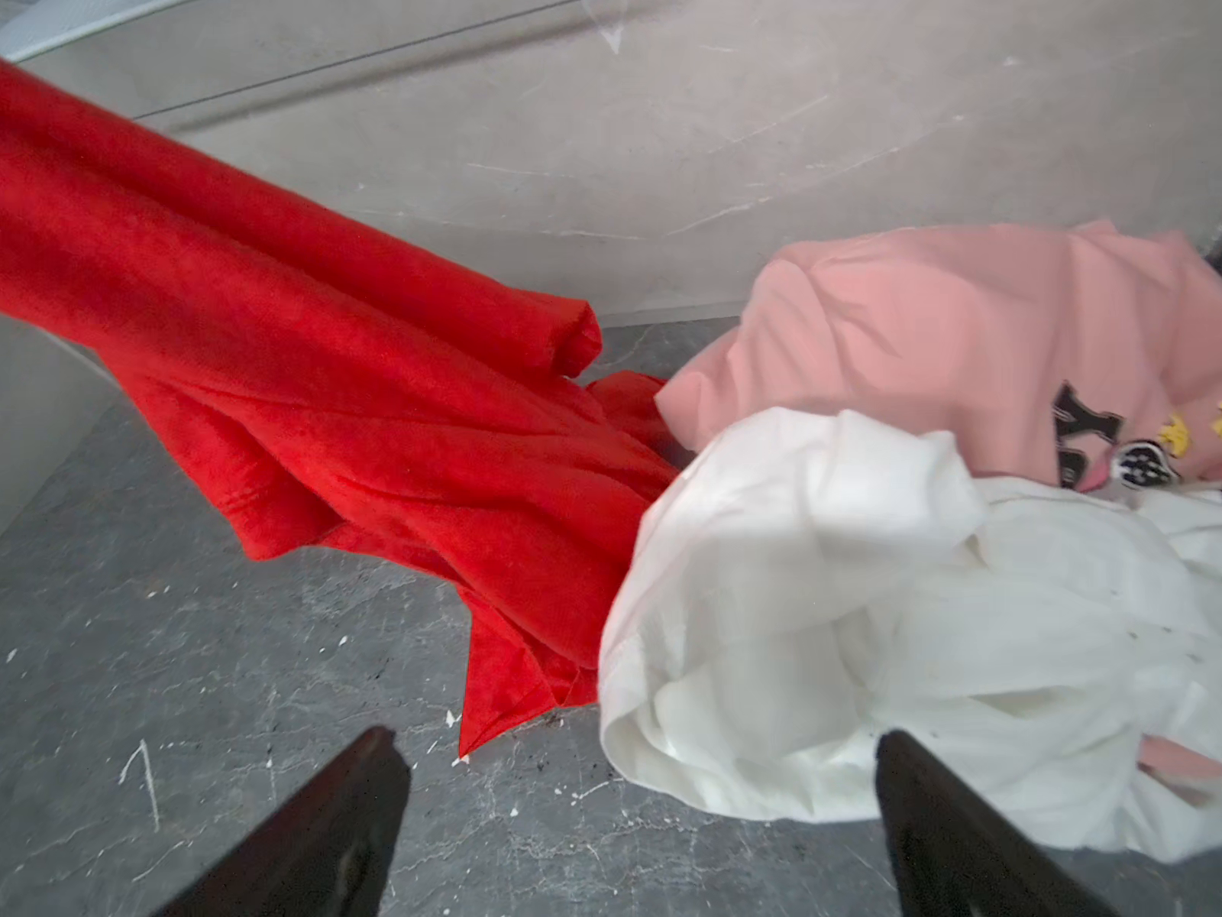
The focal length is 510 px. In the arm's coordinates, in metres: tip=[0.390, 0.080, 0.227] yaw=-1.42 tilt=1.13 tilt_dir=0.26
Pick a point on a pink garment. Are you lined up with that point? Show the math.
Pink garment: pixel (1095, 367)
Spot straight below the gripper: (723, 832)
Gap right in the picture: about 0.206 m
Gap up in the picture: about 0.166 m
Picture right, in the arm's axes = (cos(yaw), sin(yaw)) = (cos(-1.42), sin(-1.42)) = (0.150, -0.989)
Picture up, in the arm's axes = (-sin(yaw), cos(yaw)) = (0.989, 0.150)
Move = gap right * picture right + gap up * picture up = 0.206 * (0.150, -0.989) + 0.166 * (0.989, 0.150) = (0.195, -0.179) m
Goal = tip + move = (0.390, 0.080) + (0.195, -0.179) = (0.585, -0.099) m
Distance to move = sqrt(0.195^2 + (-0.179)^2) = 0.265 m
Lined up (within 0.02 m)? 0.265 >= 0.02, so no
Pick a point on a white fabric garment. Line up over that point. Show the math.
White fabric garment: pixel (1049, 581)
Spot straight below the gripper: (723, 832)
Gap right in the picture: about 0.138 m
Gap up in the picture: about 0.065 m
Picture right, in the arm's axes = (cos(yaw), sin(yaw)) = (cos(-1.42), sin(-1.42)) = (0.150, -0.989)
Picture up, in the arm's axes = (-sin(yaw), cos(yaw)) = (0.989, 0.150)
Move = gap right * picture right + gap up * picture up = 0.138 * (0.150, -0.989) + 0.065 * (0.989, 0.150) = (0.085, -0.127) m
Goal = tip + move = (0.390, 0.080) + (0.085, -0.127) = (0.475, -0.047) m
Distance to move = sqrt(0.085^2 + (-0.127)^2) = 0.153 m
Lined up to begin with (within 0.02 m)? 0.153 >= 0.02, so no
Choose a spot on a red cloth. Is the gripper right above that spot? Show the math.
Red cloth: pixel (347, 383)
Spot straight below the gripper: (723, 832)
Gap right in the picture: about -0.099 m
Gap up in the picture: about 0.108 m
Picture right, in the arm's axes = (cos(yaw), sin(yaw)) = (cos(-1.42), sin(-1.42)) = (0.150, -0.989)
Picture up, in the arm's axes = (-sin(yaw), cos(yaw)) = (0.989, 0.150)
Move = gap right * picture right + gap up * picture up = -0.099 * (0.150, -0.989) + 0.108 * (0.989, 0.150) = (0.092, 0.114) m
Goal = tip + move = (0.390, 0.080) + (0.092, 0.114) = (0.482, 0.194) m
Distance to move = sqrt(0.092^2 + 0.114^2) = 0.146 m
Lined up (within 0.02 m)? 0.146 >= 0.02, so no
